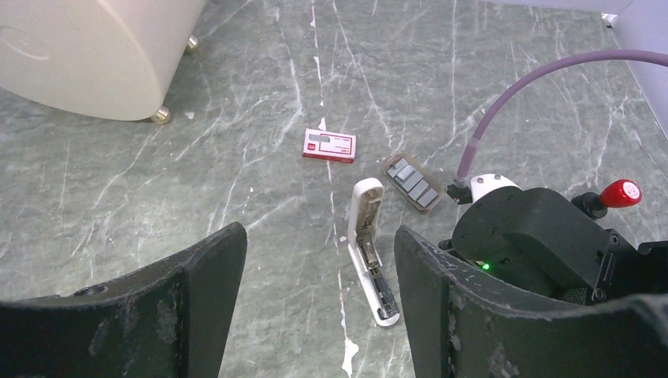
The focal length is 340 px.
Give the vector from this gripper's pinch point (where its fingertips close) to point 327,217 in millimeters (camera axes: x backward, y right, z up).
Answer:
(-279, -1, -16)

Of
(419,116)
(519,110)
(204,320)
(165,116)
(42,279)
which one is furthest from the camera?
(519,110)

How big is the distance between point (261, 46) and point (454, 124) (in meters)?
0.32

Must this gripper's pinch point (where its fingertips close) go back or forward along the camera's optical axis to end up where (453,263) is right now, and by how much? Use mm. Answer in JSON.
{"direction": "back", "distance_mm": 50}

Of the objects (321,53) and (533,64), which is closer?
(321,53)

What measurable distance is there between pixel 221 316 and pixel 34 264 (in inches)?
14.38

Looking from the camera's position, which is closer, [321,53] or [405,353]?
[405,353]

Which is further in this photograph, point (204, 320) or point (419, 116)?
point (419, 116)

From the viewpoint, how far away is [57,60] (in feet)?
1.05

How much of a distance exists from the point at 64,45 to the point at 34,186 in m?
0.18

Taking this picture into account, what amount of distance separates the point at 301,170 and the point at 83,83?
0.25 metres

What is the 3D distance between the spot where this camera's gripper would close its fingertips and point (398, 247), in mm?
35

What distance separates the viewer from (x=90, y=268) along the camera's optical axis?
14.22 inches

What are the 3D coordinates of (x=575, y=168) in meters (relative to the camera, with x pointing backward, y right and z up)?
(-0.525, 0.378, 0.035)

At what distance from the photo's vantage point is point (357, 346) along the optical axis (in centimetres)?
37.6

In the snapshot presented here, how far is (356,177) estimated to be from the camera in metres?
0.46

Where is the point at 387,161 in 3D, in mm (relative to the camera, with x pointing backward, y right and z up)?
(-469, 74, 41)

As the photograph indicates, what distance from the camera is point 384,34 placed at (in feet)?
1.86

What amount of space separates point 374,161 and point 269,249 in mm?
185

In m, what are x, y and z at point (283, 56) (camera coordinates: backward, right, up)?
(-0.515, -0.076, 0.205)

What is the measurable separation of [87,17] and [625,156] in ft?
2.42

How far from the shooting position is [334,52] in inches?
21.08

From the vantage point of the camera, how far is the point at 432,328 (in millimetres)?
94

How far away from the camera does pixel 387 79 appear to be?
53.1cm

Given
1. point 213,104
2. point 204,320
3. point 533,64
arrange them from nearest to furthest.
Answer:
point 204,320 → point 213,104 → point 533,64

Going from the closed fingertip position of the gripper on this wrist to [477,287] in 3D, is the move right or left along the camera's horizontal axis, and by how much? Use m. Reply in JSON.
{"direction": "right", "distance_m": 0.040}

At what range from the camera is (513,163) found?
509 millimetres
